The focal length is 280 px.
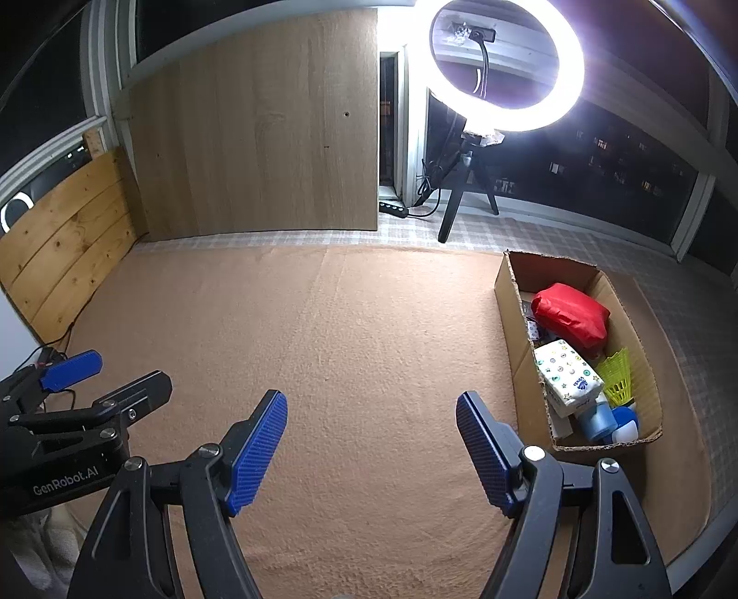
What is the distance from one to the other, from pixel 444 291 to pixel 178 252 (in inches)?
20.51

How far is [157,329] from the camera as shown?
0.345 meters

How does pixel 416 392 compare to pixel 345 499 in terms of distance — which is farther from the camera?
pixel 416 392

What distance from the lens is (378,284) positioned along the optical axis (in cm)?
38.7

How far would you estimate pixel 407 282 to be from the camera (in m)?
0.387

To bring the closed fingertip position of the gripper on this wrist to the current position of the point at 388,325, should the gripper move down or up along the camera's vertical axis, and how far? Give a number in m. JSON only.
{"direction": "up", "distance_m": 0.030}

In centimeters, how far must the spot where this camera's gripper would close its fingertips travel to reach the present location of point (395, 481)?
14.0

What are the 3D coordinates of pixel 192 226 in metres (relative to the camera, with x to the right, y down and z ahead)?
(-0.385, -0.201, 0.505)

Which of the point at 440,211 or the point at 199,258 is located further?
the point at 440,211

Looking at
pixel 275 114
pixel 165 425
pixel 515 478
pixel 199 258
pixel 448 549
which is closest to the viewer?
pixel 515 478

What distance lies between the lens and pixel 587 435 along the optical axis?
0.648 feet

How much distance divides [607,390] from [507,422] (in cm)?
13.4

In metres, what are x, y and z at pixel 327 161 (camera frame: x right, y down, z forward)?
(-0.071, -0.261, 0.416)

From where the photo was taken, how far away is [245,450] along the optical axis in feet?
0.242

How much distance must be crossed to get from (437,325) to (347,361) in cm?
11.6

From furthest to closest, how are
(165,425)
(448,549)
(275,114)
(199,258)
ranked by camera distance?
1. (199,258)
2. (275,114)
3. (165,425)
4. (448,549)

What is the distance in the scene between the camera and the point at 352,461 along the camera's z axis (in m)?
0.233

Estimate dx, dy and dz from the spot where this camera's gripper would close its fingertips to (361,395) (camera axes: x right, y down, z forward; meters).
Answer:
(-0.010, 0.039, 0.150)

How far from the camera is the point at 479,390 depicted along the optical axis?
27.6 centimetres

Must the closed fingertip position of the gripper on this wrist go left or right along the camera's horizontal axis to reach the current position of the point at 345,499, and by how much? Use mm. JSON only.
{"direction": "left", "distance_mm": 23}

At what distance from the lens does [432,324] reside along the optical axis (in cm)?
33.8

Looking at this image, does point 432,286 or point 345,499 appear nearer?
point 345,499

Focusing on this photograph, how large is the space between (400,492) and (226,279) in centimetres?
38.6

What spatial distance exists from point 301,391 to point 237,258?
0.951ft

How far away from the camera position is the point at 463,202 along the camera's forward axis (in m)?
0.550

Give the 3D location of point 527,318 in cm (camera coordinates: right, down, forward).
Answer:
(19.9, -0.1, 32.2)

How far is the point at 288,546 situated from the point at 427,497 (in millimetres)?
129
